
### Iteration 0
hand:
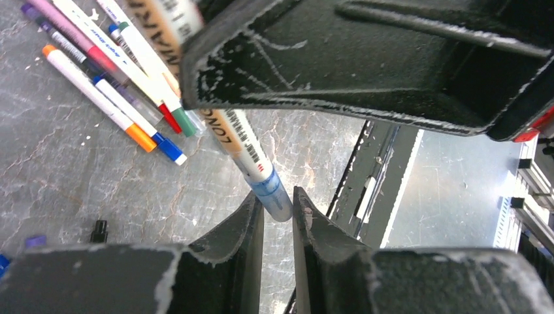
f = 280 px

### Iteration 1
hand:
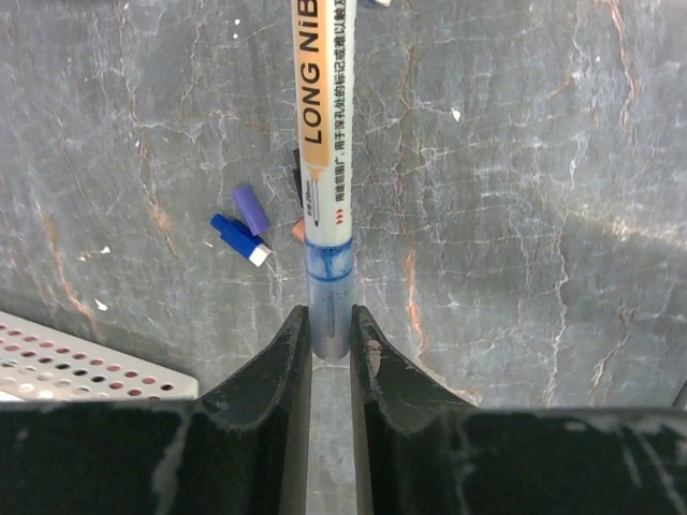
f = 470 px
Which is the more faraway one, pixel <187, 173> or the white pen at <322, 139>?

pixel <187, 173>

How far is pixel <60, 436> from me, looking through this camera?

3.2 cm

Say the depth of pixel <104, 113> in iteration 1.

29.7 cm

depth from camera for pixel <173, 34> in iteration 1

26.9 cm

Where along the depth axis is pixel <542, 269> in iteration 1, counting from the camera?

25.8 cm

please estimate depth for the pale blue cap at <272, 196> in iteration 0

12.8 cm

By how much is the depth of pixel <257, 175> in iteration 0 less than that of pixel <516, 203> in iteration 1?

13.4 cm

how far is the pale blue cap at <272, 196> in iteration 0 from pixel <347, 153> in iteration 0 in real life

31.6 cm

